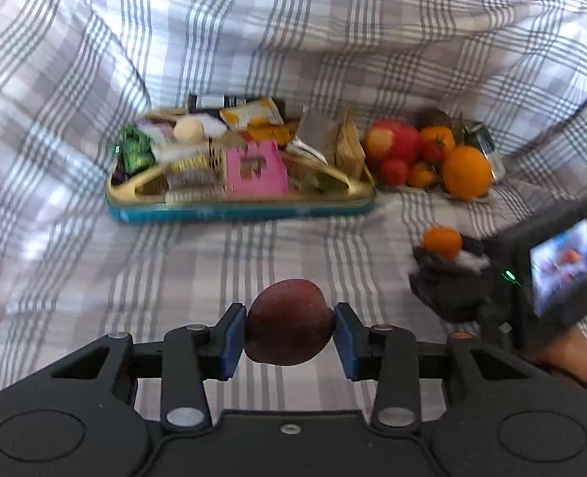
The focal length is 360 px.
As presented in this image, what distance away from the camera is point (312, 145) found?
1.362ft

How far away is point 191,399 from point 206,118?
407 millimetres

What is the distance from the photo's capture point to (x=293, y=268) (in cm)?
32.9

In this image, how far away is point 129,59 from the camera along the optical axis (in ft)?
1.38

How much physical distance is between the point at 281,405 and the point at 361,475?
203 mm

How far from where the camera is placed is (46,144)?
0.30m

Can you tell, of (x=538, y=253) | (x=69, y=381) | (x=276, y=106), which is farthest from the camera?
(x=276, y=106)

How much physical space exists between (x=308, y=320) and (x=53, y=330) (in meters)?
0.23

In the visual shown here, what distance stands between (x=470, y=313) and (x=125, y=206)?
0.33m

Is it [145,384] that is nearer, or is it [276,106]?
[145,384]

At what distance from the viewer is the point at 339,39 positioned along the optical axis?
15.16 inches

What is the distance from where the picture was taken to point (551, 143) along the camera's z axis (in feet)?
1.43

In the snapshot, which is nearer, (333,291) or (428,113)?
(333,291)

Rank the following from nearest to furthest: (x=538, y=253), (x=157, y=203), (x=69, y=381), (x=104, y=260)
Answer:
(x=69, y=381)
(x=538, y=253)
(x=104, y=260)
(x=157, y=203)

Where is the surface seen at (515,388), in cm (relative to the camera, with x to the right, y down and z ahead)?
(4.8, 3.3, 6.2)

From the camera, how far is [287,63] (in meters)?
0.47

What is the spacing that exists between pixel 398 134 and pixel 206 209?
246mm

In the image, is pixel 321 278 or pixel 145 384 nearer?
pixel 145 384

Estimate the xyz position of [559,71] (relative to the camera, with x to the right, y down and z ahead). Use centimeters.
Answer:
(40.4, -24.9, 38.5)

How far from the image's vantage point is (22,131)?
26.4cm

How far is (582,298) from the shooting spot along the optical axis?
18.9 cm

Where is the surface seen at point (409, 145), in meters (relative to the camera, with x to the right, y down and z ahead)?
(0.144, -0.114, 0.416)

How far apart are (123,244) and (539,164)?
58.5 cm
